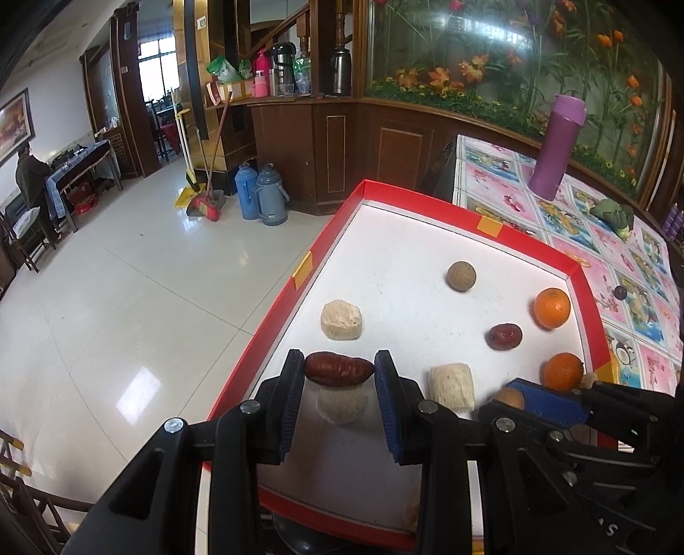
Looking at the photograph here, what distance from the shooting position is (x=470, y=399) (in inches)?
4.48

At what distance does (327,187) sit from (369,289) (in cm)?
143.9

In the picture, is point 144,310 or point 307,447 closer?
point 307,447

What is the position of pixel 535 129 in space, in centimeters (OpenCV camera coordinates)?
(99.2, -80.7, 86.7)

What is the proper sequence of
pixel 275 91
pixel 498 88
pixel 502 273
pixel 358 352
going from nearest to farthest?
pixel 358 352 → pixel 502 273 → pixel 498 88 → pixel 275 91

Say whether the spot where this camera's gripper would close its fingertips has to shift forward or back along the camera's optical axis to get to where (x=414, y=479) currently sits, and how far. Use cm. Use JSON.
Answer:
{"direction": "back", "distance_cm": 2.5}

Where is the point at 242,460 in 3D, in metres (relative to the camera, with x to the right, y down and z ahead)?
(-0.025, 0.044, 0.054)

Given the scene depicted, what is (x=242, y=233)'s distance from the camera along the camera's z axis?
151.6 centimetres

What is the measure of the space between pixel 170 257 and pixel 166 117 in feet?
9.180

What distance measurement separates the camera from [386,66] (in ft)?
3.260

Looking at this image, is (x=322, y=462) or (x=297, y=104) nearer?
(x=322, y=462)

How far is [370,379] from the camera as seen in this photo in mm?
136

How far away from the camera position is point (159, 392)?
2.772 ft

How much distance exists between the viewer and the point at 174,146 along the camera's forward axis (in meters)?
2.704

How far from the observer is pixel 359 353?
0.153 meters

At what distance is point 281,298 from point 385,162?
4.620 feet

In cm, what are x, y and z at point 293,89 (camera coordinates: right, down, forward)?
(-27.6, -118.5, 121.8)

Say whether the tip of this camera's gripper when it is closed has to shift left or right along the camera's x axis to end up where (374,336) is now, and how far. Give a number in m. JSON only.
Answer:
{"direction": "right", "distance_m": 0.022}

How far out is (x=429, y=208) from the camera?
239 mm

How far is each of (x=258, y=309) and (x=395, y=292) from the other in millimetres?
1043

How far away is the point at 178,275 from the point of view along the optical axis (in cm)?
128.2

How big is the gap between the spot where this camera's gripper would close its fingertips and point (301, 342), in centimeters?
3.4

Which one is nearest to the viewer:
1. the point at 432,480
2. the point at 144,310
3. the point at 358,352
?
the point at 432,480

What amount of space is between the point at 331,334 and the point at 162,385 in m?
1.090

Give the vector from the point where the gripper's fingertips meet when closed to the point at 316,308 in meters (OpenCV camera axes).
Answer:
(-0.015, -0.022, 0.043)

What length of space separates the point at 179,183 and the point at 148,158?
1.015m

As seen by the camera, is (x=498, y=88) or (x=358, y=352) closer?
(x=358, y=352)
